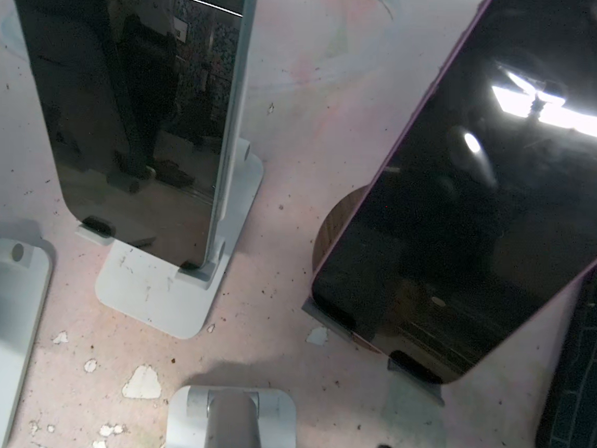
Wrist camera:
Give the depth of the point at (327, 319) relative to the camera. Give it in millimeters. Maybe 158 mm.
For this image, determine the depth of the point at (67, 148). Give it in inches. Around 4.9 in.
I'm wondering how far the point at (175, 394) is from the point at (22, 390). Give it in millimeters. About 87 mm apart.
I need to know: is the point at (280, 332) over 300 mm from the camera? No
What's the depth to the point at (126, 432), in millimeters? 166 mm, roughly.
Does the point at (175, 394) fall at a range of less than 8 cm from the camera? No
